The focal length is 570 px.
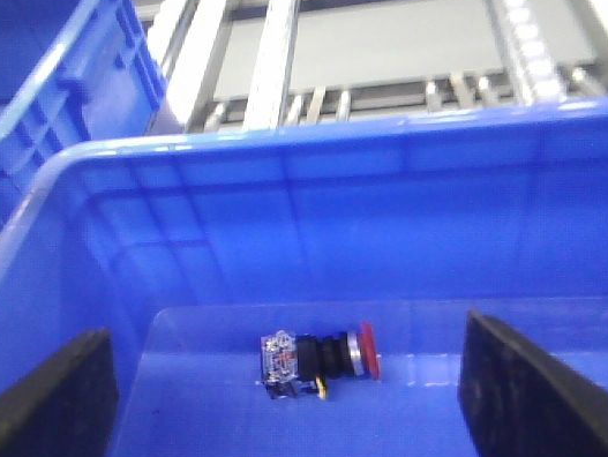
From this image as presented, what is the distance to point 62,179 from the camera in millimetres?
336

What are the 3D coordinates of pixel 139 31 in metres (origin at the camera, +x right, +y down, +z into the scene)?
(-0.174, -0.207, 0.587)

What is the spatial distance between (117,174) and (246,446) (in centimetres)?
19.5

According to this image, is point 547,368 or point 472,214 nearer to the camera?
point 547,368

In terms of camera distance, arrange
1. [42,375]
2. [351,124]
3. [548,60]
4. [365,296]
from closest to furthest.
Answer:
[42,375] < [351,124] < [365,296] < [548,60]

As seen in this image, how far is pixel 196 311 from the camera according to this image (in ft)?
1.459

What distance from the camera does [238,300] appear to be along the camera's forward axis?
1.438 ft

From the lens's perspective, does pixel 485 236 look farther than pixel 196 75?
No

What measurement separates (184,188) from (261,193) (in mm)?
48

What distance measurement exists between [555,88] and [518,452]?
0.598 m

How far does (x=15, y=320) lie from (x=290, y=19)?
618 mm

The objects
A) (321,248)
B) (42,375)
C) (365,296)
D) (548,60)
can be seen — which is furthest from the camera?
(548,60)

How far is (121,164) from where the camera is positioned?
33.7 centimetres

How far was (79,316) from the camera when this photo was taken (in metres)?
0.348

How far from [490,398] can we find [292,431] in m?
0.300

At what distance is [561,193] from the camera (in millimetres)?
336

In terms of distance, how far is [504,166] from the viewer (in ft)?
1.058

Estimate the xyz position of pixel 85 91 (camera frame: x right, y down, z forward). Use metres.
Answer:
(-0.180, -0.113, 0.459)

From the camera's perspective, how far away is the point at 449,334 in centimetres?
40.5

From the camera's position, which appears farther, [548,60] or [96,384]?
[548,60]

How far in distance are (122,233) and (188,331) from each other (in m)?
0.098

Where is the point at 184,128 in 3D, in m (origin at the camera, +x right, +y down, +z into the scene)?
(-0.127, -0.106, 0.594)

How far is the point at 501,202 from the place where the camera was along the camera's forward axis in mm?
343
